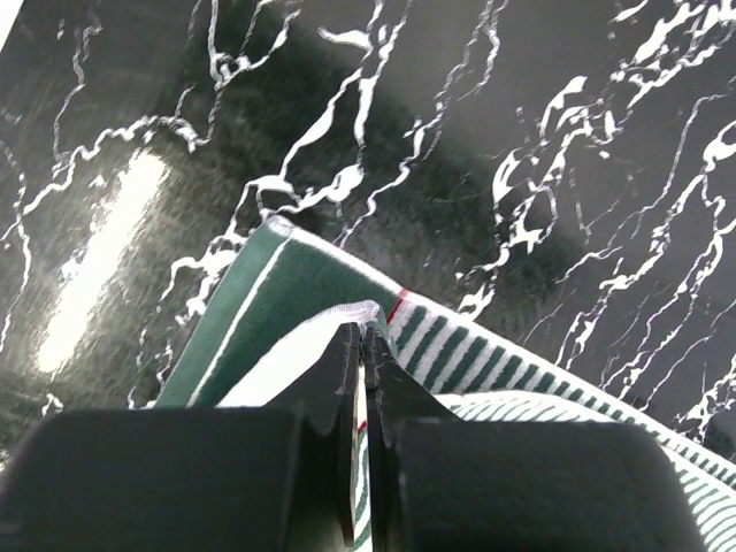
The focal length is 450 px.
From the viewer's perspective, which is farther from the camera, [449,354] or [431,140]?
[449,354]

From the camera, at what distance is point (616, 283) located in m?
0.290

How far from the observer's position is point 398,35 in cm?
20.4

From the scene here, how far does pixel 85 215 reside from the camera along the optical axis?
0.194m

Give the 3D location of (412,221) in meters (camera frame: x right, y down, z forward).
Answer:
(0.022, -0.031, 0.237)

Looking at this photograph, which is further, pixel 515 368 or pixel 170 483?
pixel 515 368

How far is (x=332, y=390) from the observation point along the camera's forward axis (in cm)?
8.9

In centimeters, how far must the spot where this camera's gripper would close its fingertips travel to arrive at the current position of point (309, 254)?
8.9

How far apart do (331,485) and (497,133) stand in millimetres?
217

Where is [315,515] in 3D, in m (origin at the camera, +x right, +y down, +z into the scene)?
(-0.006, 0.026, 0.050)

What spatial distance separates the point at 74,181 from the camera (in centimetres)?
18.9

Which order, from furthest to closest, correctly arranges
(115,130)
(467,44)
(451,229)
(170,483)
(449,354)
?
(449,354), (451,229), (467,44), (115,130), (170,483)

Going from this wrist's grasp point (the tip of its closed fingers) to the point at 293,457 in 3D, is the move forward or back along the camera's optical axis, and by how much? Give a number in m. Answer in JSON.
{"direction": "back", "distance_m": 0.115}

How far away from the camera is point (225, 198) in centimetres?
20.7

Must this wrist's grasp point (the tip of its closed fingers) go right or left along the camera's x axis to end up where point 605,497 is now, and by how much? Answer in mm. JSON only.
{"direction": "right", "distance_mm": 18}

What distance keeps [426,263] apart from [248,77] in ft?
0.416

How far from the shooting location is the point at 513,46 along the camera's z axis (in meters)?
0.220

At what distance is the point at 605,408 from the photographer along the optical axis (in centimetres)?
32.4

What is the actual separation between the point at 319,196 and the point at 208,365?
0.340ft

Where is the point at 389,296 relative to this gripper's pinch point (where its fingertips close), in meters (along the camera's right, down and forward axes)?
(0.013, -0.011, 0.098)

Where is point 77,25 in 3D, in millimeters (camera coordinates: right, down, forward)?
(-113, -99, 172)

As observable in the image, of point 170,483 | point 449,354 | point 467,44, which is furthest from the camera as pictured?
point 449,354

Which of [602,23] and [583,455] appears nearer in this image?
[583,455]

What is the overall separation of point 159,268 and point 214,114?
75 millimetres

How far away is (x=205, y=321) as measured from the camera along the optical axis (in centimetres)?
22.3

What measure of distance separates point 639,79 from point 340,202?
180 mm

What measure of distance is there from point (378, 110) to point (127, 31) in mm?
109
